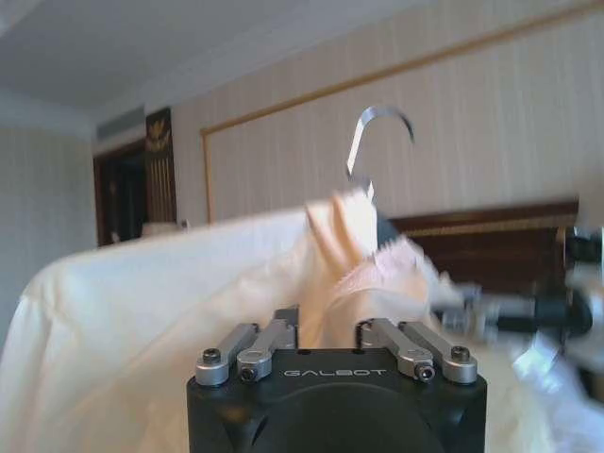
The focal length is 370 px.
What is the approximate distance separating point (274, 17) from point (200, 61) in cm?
69.7

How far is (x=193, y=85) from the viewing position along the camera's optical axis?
2773 millimetres

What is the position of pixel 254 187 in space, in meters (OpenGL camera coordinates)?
(-0.325, 0.295, -2.470)

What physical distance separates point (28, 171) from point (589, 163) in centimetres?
387.1

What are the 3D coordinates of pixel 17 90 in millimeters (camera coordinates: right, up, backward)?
(-2274, 1128, -2932)

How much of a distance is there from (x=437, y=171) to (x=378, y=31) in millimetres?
848

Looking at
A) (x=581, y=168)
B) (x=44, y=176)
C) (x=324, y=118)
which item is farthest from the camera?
(x=44, y=176)

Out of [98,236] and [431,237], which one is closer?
[431,237]

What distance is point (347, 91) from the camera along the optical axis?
2.107 m

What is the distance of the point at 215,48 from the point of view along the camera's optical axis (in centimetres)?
260.6

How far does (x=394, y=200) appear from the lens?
195.8 centimetres

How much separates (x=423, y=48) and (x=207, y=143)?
62.36 inches

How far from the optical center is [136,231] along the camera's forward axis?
3.654 metres

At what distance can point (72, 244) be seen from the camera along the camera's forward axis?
3.364m

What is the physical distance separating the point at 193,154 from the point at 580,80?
234.6 centimetres

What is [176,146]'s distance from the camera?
2.900m

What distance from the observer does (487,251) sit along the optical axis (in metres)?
1.679

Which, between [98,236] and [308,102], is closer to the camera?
[308,102]

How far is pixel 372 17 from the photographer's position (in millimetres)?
2026

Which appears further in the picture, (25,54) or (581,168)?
(25,54)

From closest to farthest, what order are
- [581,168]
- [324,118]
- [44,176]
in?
[581,168]
[324,118]
[44,176]

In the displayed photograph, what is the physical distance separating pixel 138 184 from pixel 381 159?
8.579ft

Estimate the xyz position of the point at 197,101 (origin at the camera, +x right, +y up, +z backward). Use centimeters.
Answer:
(-79.1, 97.7, -277.4)
